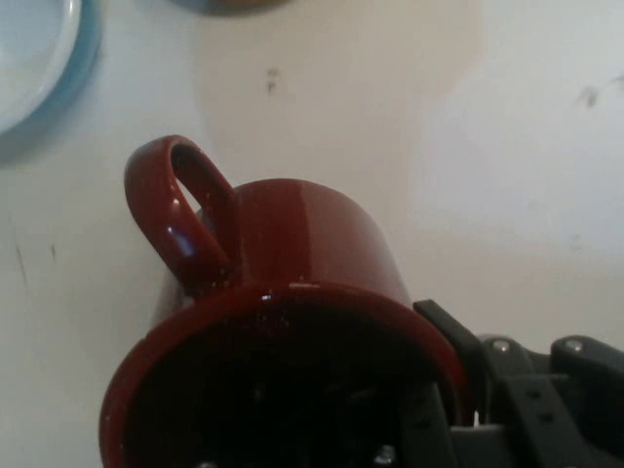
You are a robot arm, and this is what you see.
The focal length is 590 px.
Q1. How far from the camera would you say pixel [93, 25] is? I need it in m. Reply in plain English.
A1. The depth of pixel [93, 25] is 0.357 m.

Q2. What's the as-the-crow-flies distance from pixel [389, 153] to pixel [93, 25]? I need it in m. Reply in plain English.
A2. Pixel [389, 153] and pixel [93, 25] are 0.193 m apart.

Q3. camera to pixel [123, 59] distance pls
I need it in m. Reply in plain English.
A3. From the viewpoint of this photo, pixel [123, 59] is 0.360 m away.

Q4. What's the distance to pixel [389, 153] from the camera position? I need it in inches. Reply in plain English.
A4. The depth of pixel [389, 153] is 13.6 in.

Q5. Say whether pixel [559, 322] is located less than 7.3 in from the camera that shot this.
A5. No

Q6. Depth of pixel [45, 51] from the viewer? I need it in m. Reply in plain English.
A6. The estimated depth of pixel [45, 51] from the camera is 0.362 m.

